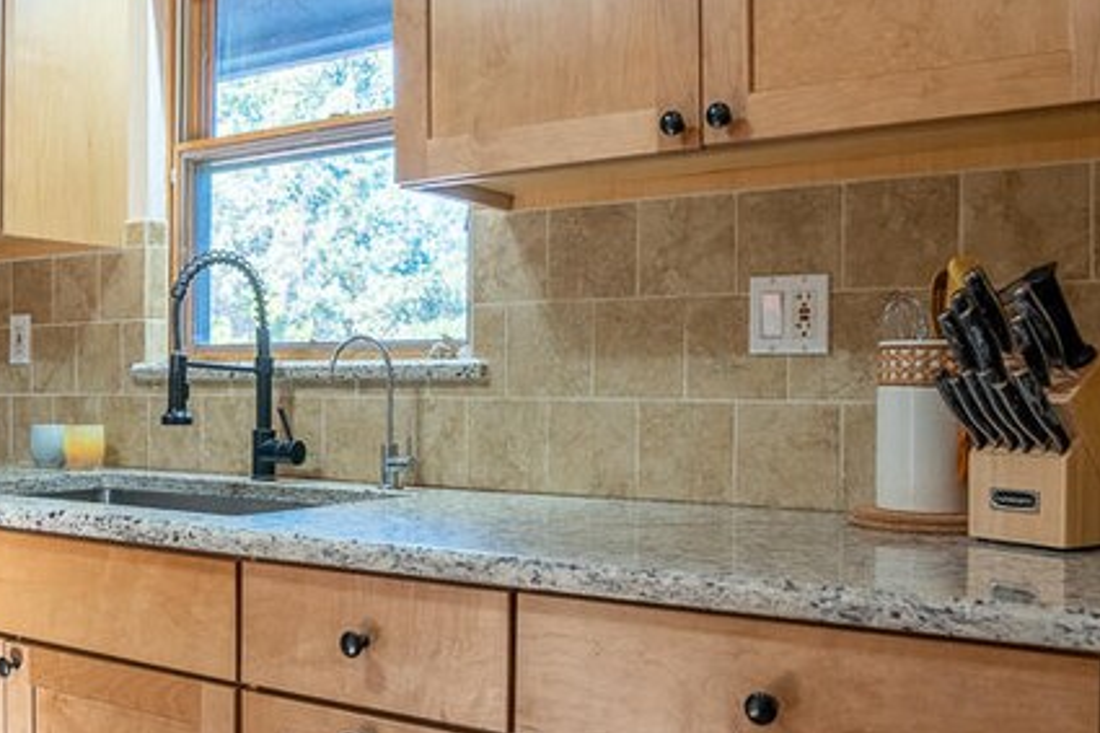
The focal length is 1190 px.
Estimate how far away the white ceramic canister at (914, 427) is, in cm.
147.3
